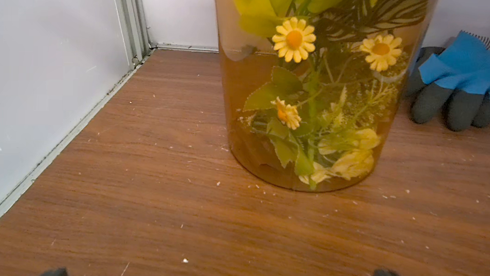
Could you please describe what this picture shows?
An amber-tinted clear container holding yellow daisy-like flowers and green leaves stands on a brown wood-grain surface, with a blue and dark grey glove to its right and a white panel to the left.

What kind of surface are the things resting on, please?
They are resting on a brown wood-grain surface with small bits of debris scattered on it.

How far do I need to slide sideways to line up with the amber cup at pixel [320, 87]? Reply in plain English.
Should be 7 cm to the right.

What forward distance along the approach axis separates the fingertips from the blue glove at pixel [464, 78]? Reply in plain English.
25 cm forward.

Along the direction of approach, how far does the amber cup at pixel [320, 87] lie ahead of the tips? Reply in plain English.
13 cm forward.

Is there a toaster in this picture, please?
No, there is no toaster in view.

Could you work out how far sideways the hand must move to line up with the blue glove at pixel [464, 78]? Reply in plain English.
Close to 27 cm to the right.

